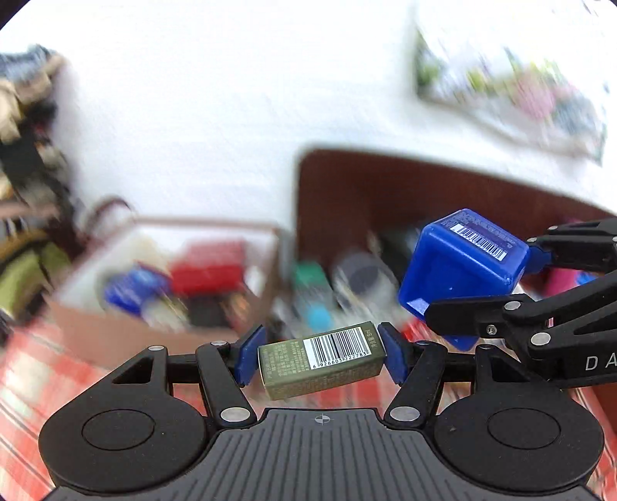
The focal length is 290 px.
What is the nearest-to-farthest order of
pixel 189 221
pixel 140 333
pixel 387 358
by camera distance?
pixel 387 358 < pixel 140 333 < pixel 189 221

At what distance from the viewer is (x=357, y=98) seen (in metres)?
0.377

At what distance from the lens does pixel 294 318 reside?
43.3 cm

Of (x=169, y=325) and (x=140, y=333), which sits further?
(x=169, y=325)

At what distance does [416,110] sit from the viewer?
1.256 ft

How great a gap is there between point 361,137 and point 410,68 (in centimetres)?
14.0

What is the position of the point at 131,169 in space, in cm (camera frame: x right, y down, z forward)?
(-34.3, -16.7, 41.9)

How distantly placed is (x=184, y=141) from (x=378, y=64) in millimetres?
327

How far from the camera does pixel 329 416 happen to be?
59 mm

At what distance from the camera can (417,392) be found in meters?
0.069

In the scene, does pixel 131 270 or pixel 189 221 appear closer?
pixel 131 270

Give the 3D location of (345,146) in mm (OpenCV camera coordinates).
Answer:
(38, -174, 409)

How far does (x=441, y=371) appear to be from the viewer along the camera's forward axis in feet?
0.265

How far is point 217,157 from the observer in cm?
42.1

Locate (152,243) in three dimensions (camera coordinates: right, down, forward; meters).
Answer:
(-0.327, -0.035, 0.489)

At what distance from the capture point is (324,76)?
0.359 metres

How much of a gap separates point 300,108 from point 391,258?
0.852 ft

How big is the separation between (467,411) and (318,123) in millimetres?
422

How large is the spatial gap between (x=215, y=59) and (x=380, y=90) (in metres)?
0.257

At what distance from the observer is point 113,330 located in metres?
0.259

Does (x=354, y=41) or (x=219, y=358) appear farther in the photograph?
(x=354, y=41)

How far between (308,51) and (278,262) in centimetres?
35.0

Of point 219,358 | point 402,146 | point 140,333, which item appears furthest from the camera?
point 402,146
